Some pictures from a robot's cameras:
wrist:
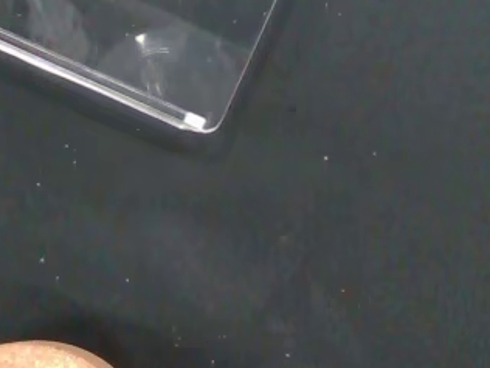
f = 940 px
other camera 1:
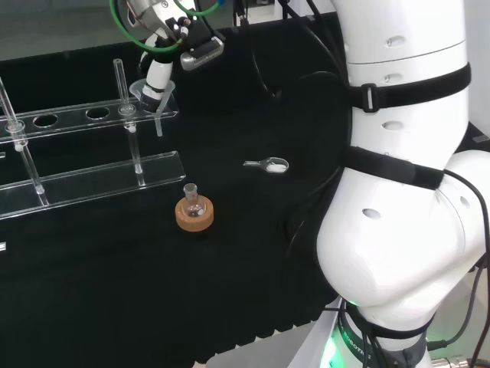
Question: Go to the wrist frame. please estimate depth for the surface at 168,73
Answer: It's 325mm away.

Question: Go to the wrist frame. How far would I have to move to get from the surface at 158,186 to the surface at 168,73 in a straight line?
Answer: About 39mm.

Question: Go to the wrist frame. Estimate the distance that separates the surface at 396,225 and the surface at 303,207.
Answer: roughly 33mm

